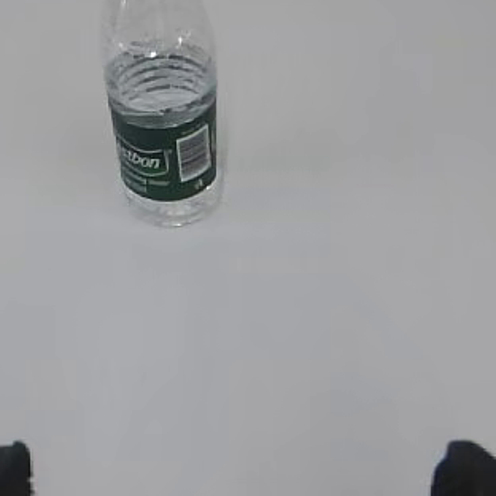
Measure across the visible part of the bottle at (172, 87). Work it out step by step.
Actual span ≈ 5.7 cm
Edge pixels: (105, 90), (216, 86)
Span in pixels = √((216 − 105)² + (90 − 86)²) = 111 px
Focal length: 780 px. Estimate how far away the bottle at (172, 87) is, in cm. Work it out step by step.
Depth = focal length × actual span / span in pixels = 780 × 5.7 / 111 = 40.1 cm
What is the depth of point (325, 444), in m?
0.375
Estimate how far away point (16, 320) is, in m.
0.423
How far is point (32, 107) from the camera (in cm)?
53.3
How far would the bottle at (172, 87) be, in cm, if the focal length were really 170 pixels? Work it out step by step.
Depth = focal length × actual span / span in pixels = 170 × 5.7 / 111 = 8.7 cm
